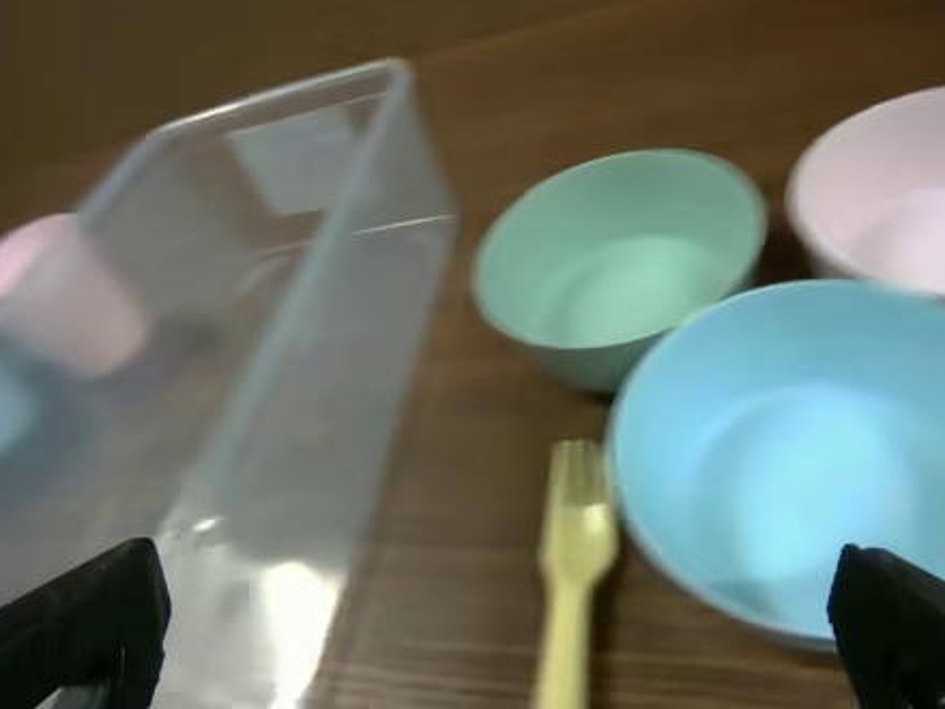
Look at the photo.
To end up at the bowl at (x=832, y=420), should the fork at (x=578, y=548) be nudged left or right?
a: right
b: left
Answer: a
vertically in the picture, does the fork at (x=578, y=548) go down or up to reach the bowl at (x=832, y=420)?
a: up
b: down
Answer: a
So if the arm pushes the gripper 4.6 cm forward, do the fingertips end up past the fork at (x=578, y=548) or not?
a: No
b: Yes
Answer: a
